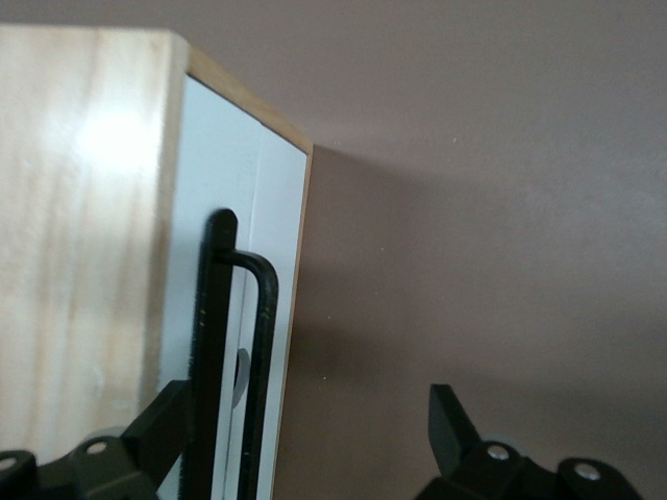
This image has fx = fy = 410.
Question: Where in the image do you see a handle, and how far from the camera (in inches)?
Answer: (263, 314), 7.8 inches

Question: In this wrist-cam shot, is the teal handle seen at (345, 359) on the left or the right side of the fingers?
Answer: teal handle not visible

